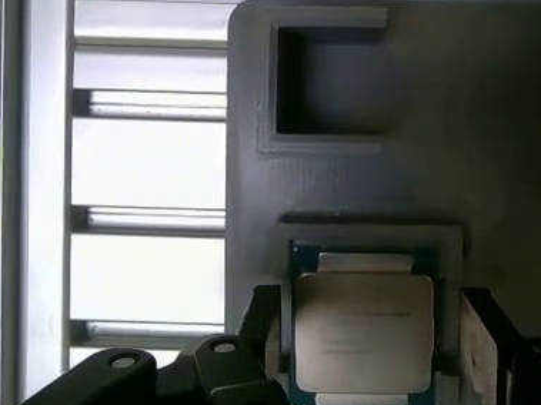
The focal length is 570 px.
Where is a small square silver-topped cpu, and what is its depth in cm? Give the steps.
Location: (363, 324)
Edge pixels: (294, 333), (433, 333)
Span in pixels = 433 - 294 = 139 px
Real span: about 4.2 cm
Depth = focal length * real span / span in pixels = 570 * 4.2 / 139 = 17.2 cm
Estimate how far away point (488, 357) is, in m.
0.122
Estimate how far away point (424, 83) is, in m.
0.184
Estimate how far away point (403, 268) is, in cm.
17.3
